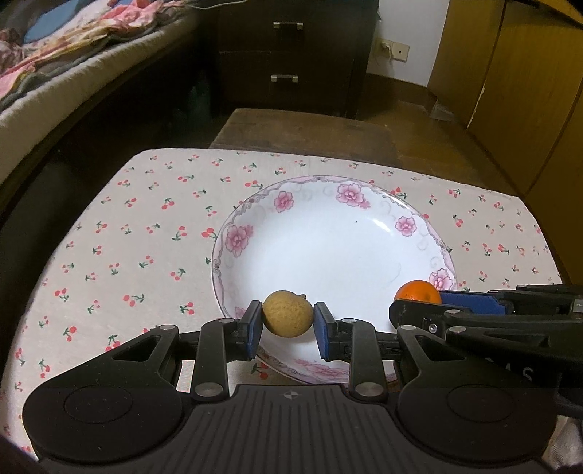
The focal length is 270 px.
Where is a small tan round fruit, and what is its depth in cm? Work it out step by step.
Location: (287, 313)
Edges: (288, 291), (288, 337)
Apparent size = 337 - 291 = 46 px
Actual size ≈ 2.6 cm
Distance from the camera = focal length * actual size / apparent size = 270 * 2.6 / 46 = 15.3 cm
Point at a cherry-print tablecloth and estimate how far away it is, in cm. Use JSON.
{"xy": [128, 236], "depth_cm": 23.4}
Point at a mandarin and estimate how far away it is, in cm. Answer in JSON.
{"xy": [418, 289], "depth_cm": 16.1}
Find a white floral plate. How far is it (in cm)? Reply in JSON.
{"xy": [233, 236], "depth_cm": 20.9}
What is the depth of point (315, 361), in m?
0.168
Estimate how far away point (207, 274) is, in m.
0.218
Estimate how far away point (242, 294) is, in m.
0.190
